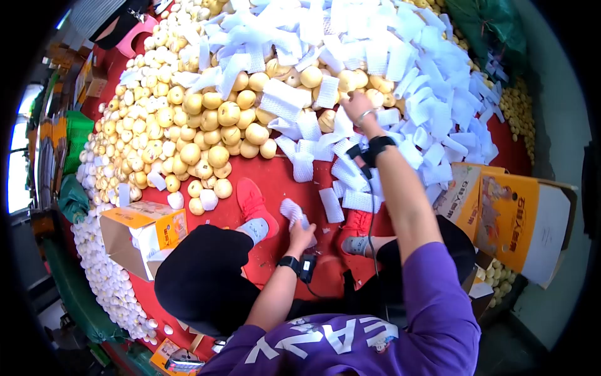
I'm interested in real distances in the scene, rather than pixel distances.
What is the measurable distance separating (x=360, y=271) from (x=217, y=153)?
68.3 cm

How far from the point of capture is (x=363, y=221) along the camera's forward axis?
0.602 m

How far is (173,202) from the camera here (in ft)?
2.081

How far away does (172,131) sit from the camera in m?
0.549

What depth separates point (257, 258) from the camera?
2.293ft

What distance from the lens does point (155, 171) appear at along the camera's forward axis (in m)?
0.617

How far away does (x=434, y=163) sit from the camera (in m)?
0.557

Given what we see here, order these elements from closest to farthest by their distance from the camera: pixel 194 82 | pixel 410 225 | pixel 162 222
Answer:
pixel 410 225, pixel 194 82, pixel 162 222

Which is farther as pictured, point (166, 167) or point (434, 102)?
point (166, 167)

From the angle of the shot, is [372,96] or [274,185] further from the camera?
[274,185]

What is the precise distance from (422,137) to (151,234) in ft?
3.087

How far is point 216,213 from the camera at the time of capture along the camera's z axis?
671 mm

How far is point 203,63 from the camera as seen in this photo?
1.476 ft

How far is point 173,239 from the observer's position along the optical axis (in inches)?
22.92

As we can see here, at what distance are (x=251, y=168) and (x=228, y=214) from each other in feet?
0.631

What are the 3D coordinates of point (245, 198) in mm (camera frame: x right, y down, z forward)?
(-193, 33, 620)

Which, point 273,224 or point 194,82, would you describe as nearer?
point 194,82

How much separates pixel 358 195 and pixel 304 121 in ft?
0.931

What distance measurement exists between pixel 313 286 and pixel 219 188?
1.455 feet

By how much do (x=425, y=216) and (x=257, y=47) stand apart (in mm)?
561

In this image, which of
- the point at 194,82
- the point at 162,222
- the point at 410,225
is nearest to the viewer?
the point at 410,225

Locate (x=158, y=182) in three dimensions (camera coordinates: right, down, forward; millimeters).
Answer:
(-602, -25, 629)

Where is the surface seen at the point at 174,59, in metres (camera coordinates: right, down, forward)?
(-0.532, -0.536, 0.521)
